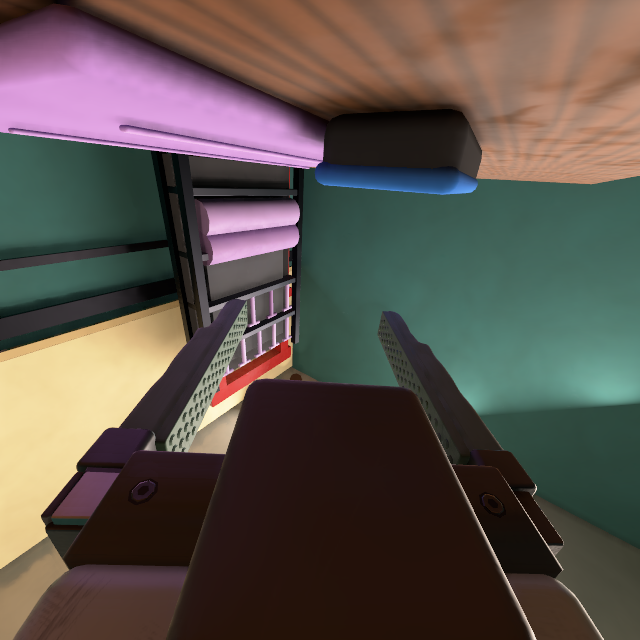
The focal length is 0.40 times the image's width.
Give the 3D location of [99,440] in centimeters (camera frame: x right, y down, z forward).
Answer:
(-5.4, 3.0, 6.8)

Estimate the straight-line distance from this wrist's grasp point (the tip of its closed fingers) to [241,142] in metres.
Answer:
0.13

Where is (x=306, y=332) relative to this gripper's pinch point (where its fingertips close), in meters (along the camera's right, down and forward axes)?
(-0.131, 0.125, 2.571)

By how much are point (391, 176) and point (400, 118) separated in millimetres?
24

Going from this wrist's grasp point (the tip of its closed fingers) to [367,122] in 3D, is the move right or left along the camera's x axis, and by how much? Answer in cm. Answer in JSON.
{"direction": "right", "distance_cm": 2.6}

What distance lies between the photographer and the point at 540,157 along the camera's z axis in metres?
0.27

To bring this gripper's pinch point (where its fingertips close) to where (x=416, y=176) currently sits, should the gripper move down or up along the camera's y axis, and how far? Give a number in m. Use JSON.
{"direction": "up", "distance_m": 0.065}

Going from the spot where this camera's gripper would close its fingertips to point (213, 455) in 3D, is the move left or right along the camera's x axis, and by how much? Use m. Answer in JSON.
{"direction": "left", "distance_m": 0.019}

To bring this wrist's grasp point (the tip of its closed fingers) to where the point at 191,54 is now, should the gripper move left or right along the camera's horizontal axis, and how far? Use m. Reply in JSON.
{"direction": "left", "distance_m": 0.035}

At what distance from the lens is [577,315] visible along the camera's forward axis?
1.47m

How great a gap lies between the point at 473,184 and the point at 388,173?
0.09 meters

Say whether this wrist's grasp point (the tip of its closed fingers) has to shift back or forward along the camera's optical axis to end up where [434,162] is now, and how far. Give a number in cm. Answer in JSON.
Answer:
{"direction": "back", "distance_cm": 4.5}

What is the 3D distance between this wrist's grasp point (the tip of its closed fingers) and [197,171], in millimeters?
1304

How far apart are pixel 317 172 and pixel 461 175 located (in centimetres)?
7.2

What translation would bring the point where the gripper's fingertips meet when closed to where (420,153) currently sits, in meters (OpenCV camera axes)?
(0.049, -0.074, -0.044)

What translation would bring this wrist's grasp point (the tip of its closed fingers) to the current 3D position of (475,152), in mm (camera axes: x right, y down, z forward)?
(95, -97, -6)

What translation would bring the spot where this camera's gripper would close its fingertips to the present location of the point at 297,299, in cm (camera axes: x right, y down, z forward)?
(-15.2, -14.0, 173.5)

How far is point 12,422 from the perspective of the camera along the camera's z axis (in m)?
1.22

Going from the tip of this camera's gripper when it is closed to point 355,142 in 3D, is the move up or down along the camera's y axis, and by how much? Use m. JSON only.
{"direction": "up", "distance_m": 0.087}

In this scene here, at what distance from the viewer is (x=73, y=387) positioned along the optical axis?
137.3 centimetres
